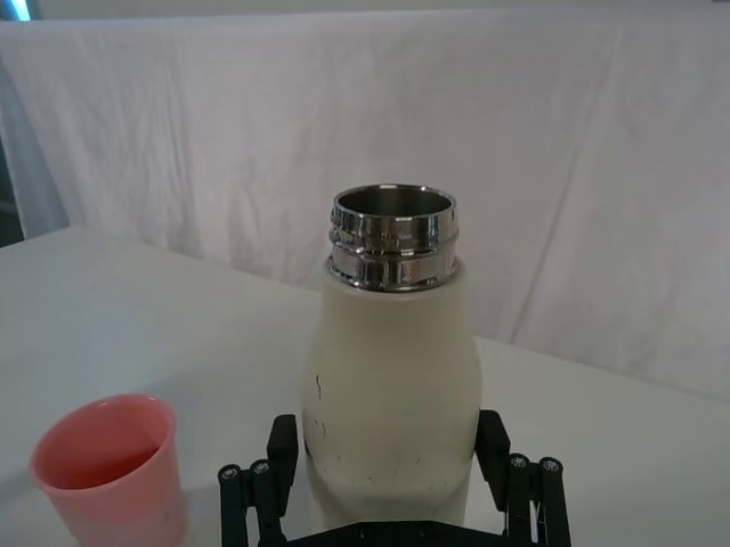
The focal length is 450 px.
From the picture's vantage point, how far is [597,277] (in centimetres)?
45.3

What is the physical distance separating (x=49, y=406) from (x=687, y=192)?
1.900 ft

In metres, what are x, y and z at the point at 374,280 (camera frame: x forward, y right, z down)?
(0.129, 0.002, 0.000)

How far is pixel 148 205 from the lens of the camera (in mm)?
738

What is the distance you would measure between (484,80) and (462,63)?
2.8 cm

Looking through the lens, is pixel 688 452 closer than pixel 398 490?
No

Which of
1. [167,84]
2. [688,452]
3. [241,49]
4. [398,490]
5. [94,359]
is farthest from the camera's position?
[167,84]

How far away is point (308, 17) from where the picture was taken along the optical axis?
50.2 centimetres

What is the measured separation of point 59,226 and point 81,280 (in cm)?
39.8

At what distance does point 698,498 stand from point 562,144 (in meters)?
0.304

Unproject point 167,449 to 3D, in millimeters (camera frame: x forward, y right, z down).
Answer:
(235, -106, 89)

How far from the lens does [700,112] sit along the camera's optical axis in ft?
1.204

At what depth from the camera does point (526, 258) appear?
1.569ft

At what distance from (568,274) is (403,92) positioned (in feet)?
0.847

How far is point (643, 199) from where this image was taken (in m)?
0.408

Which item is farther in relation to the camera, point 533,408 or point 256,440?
point 533,408

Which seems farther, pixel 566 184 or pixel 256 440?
pixel 566 184

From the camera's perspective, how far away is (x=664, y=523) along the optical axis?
286 mm

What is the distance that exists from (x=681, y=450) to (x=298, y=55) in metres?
0.536

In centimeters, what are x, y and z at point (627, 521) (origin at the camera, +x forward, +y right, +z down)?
(28.6, 16.7, 15.5)

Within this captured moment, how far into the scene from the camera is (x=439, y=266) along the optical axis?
13.2 centimetres

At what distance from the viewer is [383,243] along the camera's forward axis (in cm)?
12.5

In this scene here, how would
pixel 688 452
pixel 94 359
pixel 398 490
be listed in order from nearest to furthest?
pixel 398 490 → pixel 688 452 → pixel 94 359
